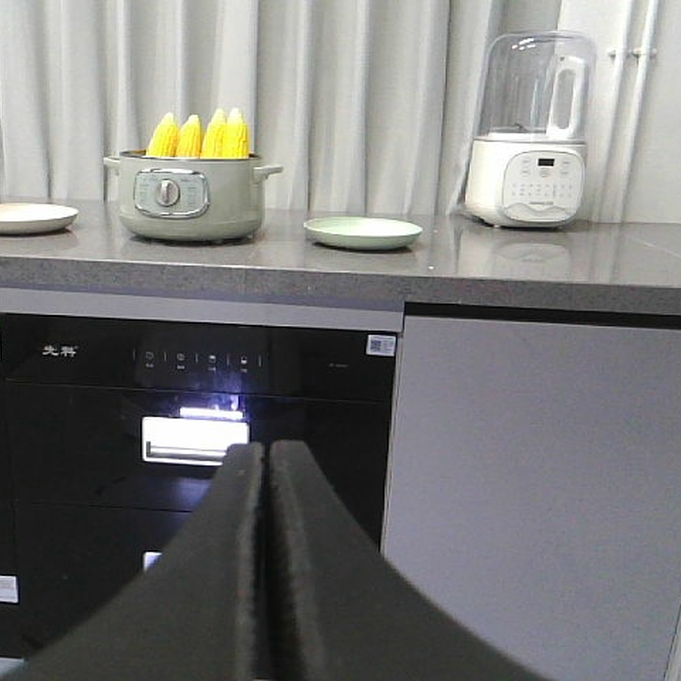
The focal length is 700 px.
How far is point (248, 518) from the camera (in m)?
0.090
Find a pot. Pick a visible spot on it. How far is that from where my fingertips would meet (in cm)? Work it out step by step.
Where the fingertips would meet: at (270, 493), depth ~ 12.0 cm
Pot: at (176, 199), depth ~ 107.4 cm
Forward = object depth - fingertip depth = 107.4 - 12.0 = 95.4 cm
Right of the fingertips ~ -14.3 cm
Down from the fingertips ~ -21.2 cm
Distance = sqrt(forward**2 + right**2 + down**2) = sqrt(95.4**2 + (-14.3)**2 + (-21.2)**2) = 98.8 cm
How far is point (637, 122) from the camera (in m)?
1.475
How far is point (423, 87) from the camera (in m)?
1.485
